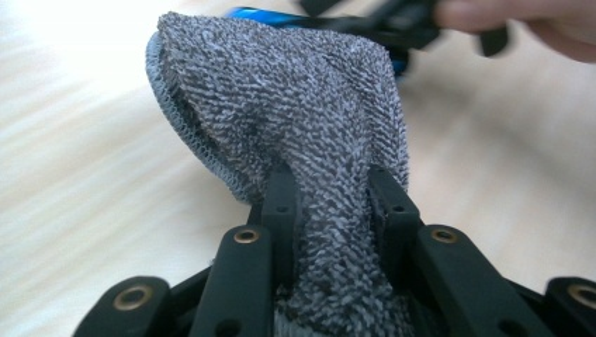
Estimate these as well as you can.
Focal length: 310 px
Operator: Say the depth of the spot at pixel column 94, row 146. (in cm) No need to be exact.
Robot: It's about 18cm away.
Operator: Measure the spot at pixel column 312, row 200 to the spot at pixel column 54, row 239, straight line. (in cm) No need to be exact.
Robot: That's roughly 15cm.
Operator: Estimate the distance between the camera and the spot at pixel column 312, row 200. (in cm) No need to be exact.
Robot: I'd say 8cm.
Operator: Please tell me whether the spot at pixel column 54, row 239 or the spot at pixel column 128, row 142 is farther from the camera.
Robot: Looks like the spot at pixel column 128, row 142.
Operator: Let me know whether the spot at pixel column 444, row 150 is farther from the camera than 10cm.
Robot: yes
